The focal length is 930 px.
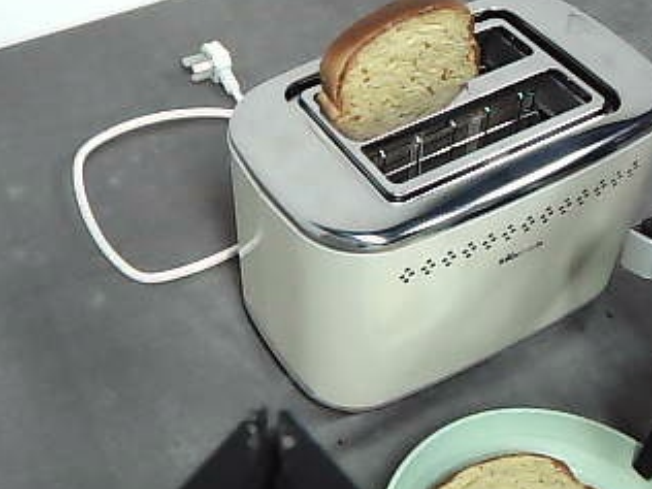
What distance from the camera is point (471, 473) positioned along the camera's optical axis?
56.2 cm

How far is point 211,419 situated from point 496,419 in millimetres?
183

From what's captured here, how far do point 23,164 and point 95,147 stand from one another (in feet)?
0.202

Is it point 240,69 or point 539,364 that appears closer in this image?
point 539,364

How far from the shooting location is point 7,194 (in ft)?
2.467

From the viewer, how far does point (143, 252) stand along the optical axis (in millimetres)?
711

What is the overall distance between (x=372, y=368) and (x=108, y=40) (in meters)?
0.483

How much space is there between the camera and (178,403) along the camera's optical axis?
2.036 feet

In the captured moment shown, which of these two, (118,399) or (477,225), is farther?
(118,399)

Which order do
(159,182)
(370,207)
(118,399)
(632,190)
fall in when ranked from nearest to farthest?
(370,207) → (632,190) → (118,399) → (159,182)

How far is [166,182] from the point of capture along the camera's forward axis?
761 mm

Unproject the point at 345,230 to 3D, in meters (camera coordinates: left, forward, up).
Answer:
(-0.010, 0.482, 0.007)

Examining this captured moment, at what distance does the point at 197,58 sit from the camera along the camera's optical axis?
0.834 metres

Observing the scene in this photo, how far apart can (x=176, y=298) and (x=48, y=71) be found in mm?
306

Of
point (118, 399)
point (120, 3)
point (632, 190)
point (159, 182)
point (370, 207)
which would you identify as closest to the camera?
point (370, 207)

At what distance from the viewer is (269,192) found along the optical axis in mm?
508

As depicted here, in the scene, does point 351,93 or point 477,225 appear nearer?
point 477,225

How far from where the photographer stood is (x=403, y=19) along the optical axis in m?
0.528

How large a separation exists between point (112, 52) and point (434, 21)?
43.1cm

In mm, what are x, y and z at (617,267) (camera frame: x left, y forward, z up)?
(-211, 695, -17)

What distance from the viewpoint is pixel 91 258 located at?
27.78 inches

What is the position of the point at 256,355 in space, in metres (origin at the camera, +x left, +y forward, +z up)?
(0.048, 0.645, -0.077)

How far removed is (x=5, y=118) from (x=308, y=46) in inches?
11.17
